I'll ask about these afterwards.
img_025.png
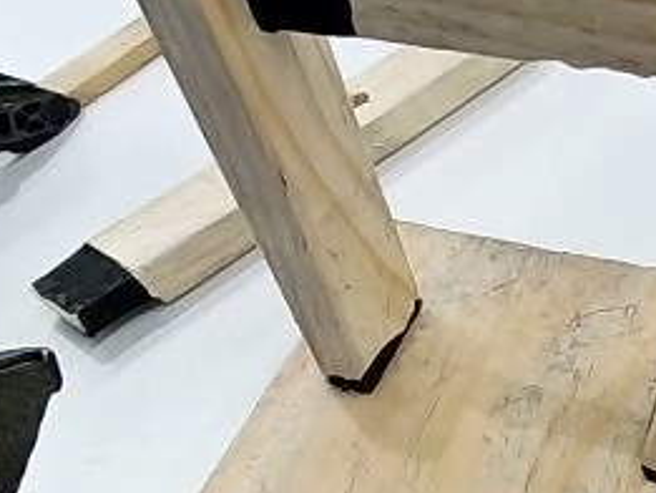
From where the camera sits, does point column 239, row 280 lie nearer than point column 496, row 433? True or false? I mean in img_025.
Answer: False
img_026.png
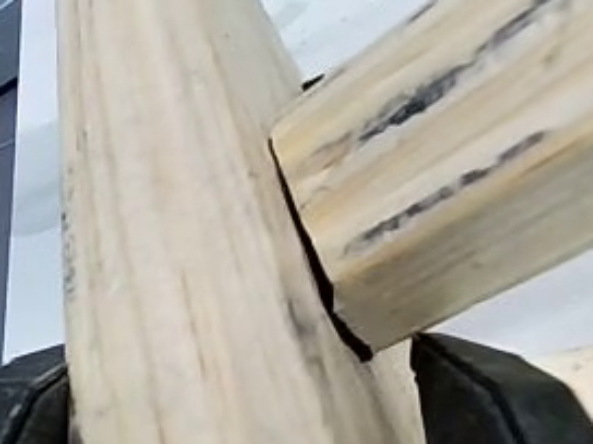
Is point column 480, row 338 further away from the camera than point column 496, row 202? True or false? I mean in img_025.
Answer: False
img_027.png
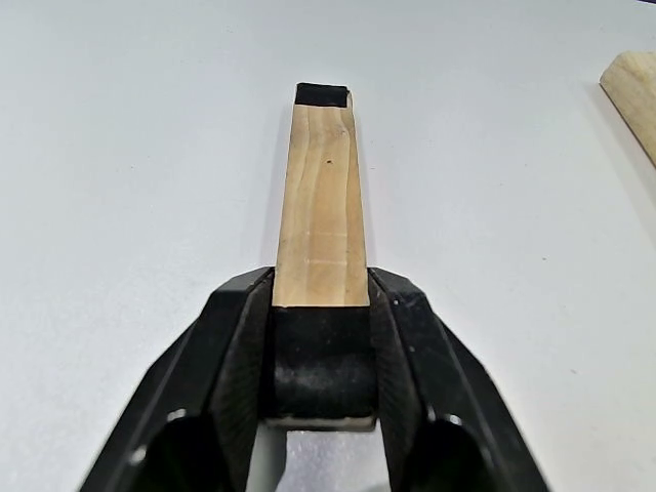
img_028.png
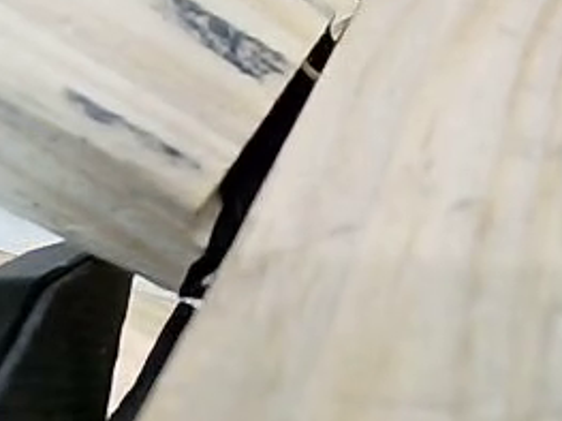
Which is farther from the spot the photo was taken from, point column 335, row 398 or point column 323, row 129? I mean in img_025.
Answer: Point column 335, row 398
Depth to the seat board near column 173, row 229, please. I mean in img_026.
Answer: Roughly 8 cm
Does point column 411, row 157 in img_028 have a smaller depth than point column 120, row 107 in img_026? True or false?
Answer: True
